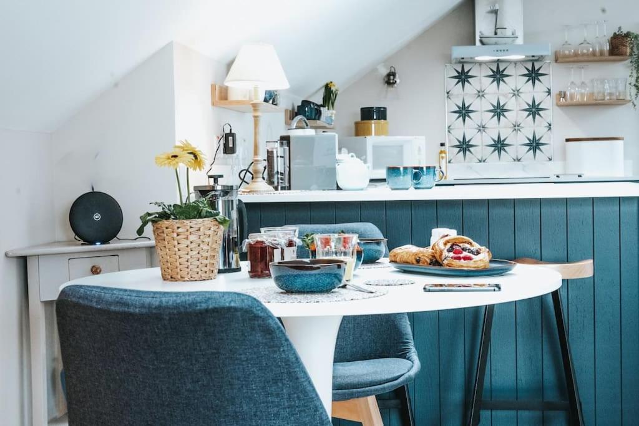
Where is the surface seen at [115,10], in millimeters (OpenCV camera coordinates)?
(-716, -708, 2590)

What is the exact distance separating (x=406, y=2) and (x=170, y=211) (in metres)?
3.79

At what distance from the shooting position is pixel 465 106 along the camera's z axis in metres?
6.66

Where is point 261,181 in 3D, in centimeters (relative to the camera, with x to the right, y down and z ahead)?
(-26, -14, 333)

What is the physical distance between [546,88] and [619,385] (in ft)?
14.0

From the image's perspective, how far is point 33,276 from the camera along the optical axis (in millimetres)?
2721

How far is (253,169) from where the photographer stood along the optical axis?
3.44 m

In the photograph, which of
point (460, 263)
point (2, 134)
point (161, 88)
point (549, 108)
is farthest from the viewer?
point (549, 108)

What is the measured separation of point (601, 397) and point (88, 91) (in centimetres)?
235

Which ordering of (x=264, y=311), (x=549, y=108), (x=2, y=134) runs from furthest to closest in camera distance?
(x=549, y=108), (x=2, y=134), (x=264, y=311)

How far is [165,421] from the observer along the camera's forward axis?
101 centimetres

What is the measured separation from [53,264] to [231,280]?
1.28m

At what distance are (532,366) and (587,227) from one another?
1.85 feet

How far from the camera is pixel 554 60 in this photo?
6555mm

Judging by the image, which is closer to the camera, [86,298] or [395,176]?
[86,298]

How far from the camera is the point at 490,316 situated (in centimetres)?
251

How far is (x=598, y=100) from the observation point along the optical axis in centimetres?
636

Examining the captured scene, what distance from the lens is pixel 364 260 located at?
1.98 m

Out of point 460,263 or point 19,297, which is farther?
point 19,297

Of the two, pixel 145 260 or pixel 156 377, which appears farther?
pixel 145 260

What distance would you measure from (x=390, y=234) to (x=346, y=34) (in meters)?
2.31

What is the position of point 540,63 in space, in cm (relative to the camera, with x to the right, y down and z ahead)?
(197, -133, 657)

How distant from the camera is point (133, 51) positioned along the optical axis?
2.99 metres
